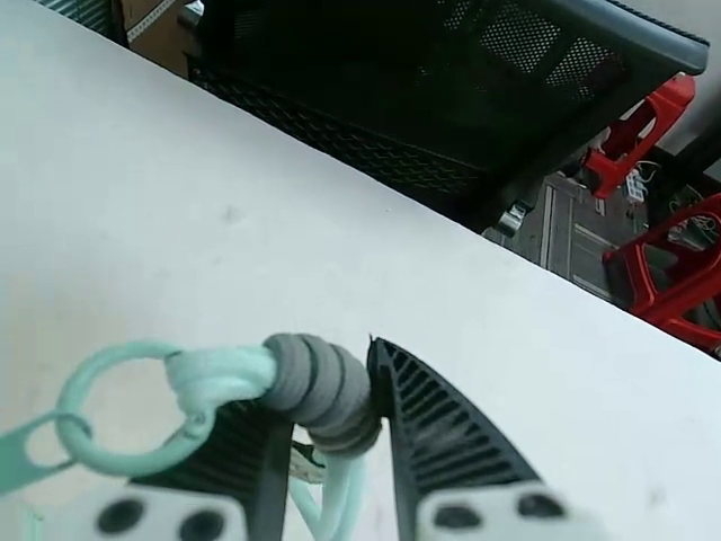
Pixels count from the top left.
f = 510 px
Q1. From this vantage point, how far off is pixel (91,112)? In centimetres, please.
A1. 36

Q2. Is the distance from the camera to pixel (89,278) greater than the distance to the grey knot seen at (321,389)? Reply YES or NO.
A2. YES

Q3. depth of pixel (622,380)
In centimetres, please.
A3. 42

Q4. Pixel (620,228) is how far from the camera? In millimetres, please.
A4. 1883

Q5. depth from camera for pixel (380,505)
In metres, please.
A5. 0.30

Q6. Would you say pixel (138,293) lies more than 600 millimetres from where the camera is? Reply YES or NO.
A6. NO

